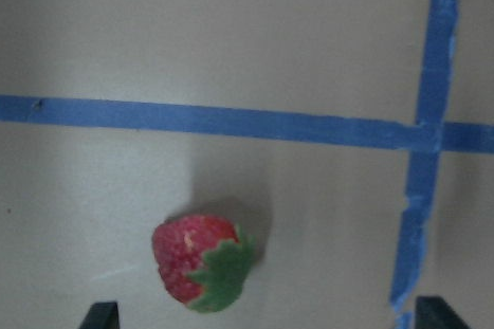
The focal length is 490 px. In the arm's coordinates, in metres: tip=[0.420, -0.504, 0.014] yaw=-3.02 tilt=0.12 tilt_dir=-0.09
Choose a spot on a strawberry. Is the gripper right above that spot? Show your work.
Strawberry: at (202, 252)
Spot straight below the gripper: (266, 290)
Error right in the picture ≈ -0.020 m
Error up in the picture ≈ 0.020 m
Picture right, in the arm's axes = (cos(yaw), sin(yaw)) = (cos(-3.02), sin(-3.02)) = (-0.993, -0.121)
Picture up, in the arm's axes = (-sin(yaw), cos(yaw)) = (0.121, -0.993)
Move = error right × picture right + error up × picture up = -0.020 × (-0.993, -0.121) + 0.020 × (0.121, -0.993) = (0.022, -0.017) m
New position = tip + move = (0.420, -0.504) + (0.022, -0.017) = (0.442, -0.521) m
Distance to move = √(0.022² + (-0.017)²) = 0.028 m
Lined up (within 0.02 m)? 0.028 ≥ 0.02, so no
